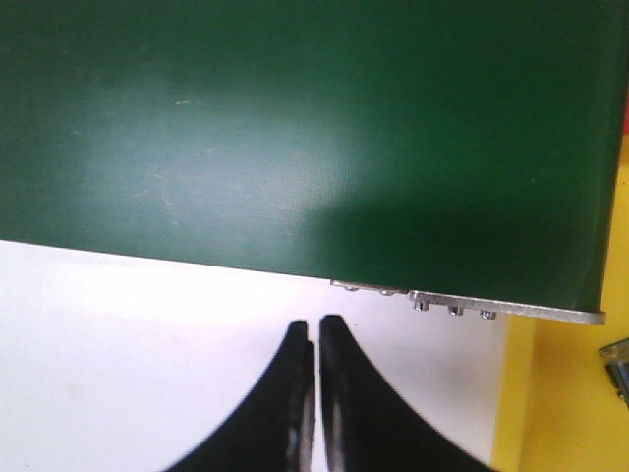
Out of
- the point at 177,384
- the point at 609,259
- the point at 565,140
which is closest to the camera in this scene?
the point at 565,140

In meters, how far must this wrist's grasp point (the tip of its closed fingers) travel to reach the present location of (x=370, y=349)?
0.164

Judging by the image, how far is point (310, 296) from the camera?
0.276m

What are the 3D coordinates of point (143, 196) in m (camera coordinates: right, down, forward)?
(-0.072, -0.012, 0.210)

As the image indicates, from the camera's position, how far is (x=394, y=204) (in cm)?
20.2

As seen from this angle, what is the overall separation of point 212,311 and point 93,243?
89mm

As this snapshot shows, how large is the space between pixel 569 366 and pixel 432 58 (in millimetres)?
180

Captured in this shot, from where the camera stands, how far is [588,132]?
0.639 feet

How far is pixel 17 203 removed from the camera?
0.215m

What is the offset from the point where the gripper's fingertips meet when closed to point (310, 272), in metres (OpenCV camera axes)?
(-0.004, -0.011, 0.089)

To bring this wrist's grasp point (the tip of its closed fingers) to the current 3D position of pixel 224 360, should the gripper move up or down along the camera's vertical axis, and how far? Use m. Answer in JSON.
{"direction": "down", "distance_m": 0.047}

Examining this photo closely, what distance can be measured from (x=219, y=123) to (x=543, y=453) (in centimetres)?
24.1

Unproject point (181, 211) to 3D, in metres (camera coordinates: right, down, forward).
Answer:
(-0.056, -0.005, 0.209)

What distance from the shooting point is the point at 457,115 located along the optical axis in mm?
199

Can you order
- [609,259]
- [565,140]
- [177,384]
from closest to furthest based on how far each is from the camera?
[565,140]
[609,259]
[177,384]

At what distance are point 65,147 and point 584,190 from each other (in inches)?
8.59

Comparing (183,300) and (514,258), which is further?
(183,300)

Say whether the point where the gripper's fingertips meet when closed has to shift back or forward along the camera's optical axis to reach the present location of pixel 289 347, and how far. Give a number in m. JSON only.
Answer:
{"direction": "back", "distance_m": 0.019}

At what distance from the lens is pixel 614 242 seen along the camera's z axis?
0.259 meters

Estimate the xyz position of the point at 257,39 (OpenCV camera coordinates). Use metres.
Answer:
(-0.022, -0.078, 0.204)

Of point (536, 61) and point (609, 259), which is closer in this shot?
point (536, 61)

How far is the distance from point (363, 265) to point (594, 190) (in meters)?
0.097

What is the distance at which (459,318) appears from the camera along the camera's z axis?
269mm

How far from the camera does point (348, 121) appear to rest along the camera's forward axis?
20.2 cm

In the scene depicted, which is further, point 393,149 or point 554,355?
point 554,355

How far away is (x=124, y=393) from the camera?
0.286m

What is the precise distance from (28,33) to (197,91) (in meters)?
0.079
